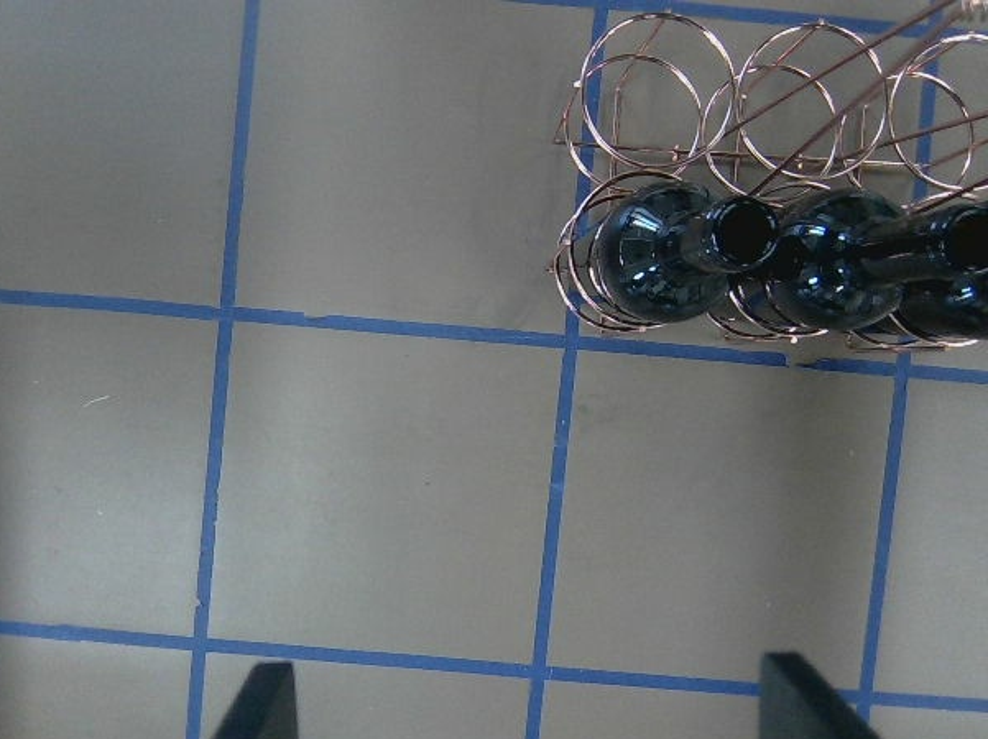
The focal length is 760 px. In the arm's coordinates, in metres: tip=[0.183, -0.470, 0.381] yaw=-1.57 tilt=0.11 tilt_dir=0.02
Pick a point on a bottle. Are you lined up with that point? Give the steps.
Bottle: pixel (668, 245)
Going straight down, the gripper lands at: (486, 482)
Offset right in the image ~ 0.079 m
Offset up in the image ~ 0.127 m
Image right, in the arm's axes = (cos(yaw), sin(yaw)) = (cos(-1.57), sin(-1.57)) = (0.001, -1.000)
Image up, in the arm's axes = (-sin(yaw), cos(yaw)) = (1.000, 0.001)
Move = offset right * image right + offset up * image up = 0.079 * (0.001, -1.000) + 0.127 * (1.000, 0.001) = (0.127, -0.079) m
New position = tip + move = (0.183, -0.470) + (0.127, -0.079) = (0.310, -0.549) m
Length of the move = sqrt(0.127**2 + (-0.079)**2) = 0.150 m
Lined up (within 0.02 m)? 0.150 >= 0.02, so no
